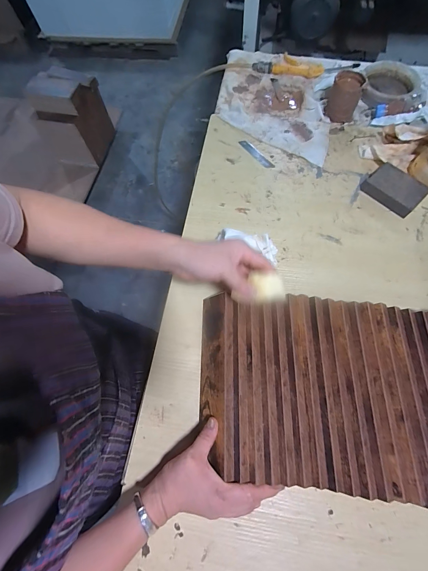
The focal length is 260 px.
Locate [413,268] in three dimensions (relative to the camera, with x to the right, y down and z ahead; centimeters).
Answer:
(35.8, -3.0, 46.8)

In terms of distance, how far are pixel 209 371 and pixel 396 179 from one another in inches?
19.69

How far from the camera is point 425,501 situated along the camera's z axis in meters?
0.32

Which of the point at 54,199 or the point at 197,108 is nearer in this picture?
the point at 54,199

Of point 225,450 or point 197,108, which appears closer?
point 225,450

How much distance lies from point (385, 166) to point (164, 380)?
586 mm

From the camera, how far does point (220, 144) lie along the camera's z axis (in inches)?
22.87

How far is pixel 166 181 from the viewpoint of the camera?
173.4 cm

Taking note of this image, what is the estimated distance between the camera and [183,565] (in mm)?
342

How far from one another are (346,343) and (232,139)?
48.3cm

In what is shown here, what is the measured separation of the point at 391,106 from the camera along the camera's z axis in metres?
0.59

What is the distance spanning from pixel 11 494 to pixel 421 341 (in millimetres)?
481

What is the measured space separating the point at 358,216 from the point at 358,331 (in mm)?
244

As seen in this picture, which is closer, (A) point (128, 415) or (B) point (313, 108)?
(A) point (128, 415)

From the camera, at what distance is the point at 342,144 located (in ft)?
1.87

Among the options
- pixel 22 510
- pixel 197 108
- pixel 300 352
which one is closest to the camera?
pixel 22 510

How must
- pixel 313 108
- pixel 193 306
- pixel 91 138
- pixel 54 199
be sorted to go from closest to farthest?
1. pixel 54 199
2. pixel 193 306
3. pixel 313 108
4. pixel 91 138

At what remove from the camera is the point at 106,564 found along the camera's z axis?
282 millimetres

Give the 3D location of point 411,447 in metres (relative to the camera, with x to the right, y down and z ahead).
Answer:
(0.250, 0.205, 0.331)

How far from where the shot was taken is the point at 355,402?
349 millimetres

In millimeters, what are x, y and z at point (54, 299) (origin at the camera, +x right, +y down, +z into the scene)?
(-143, 13, 235)

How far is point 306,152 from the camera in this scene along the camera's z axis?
0.56 meters

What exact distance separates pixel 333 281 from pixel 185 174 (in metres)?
1.55
